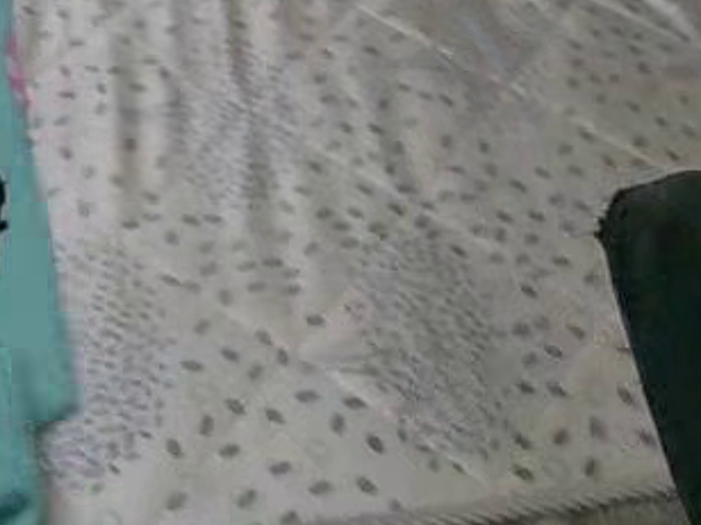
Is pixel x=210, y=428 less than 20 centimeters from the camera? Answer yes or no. no
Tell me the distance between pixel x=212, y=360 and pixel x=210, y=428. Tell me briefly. The actual distance between pixel x=212, y=360 and pixel x=210, y=428 is close to 2.9 centimeters.
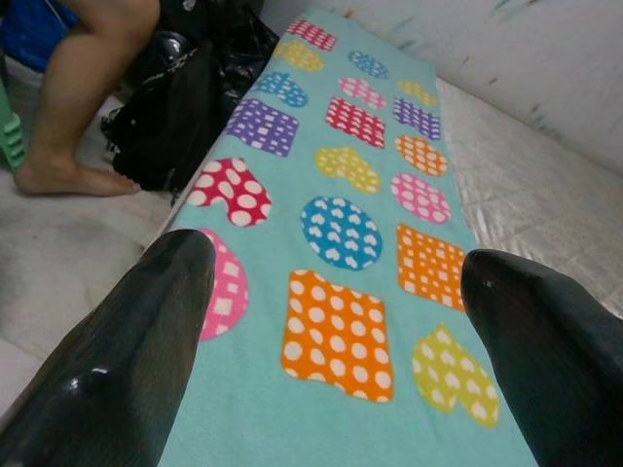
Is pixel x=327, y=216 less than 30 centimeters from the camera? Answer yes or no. no
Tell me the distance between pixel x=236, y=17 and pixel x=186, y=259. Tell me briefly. The actual distance between pixel x=236, y=17 and pixel x=186, y=259 is close to 102.4 centimeters.
